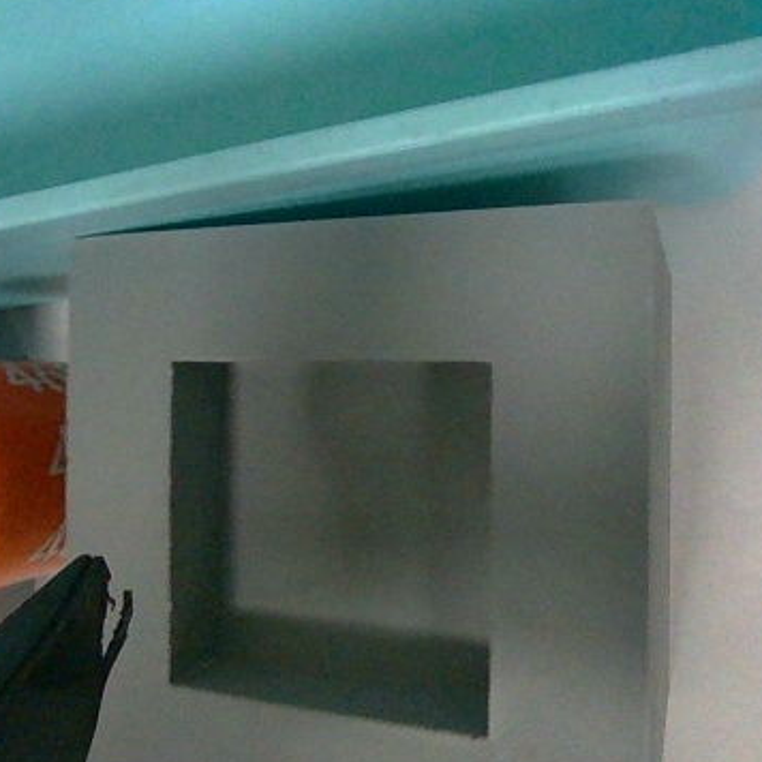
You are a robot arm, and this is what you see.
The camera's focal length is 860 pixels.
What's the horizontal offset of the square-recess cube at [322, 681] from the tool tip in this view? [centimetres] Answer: Left 1.3 centimetres.
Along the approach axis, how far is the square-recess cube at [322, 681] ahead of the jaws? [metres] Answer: Around 0.018 metres.
